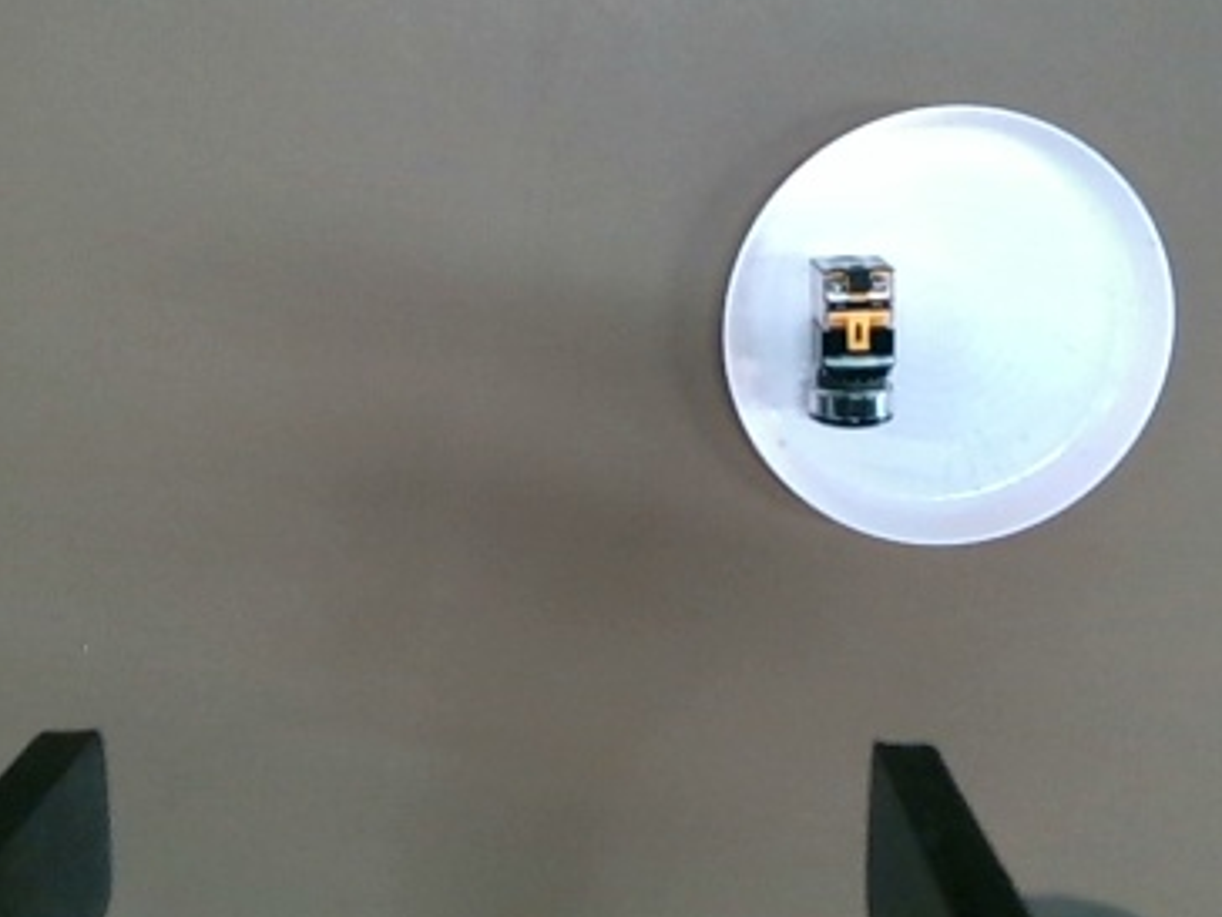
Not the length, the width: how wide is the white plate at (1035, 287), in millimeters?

about 188 millimeters

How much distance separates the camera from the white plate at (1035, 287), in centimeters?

about 54.7 centimeters

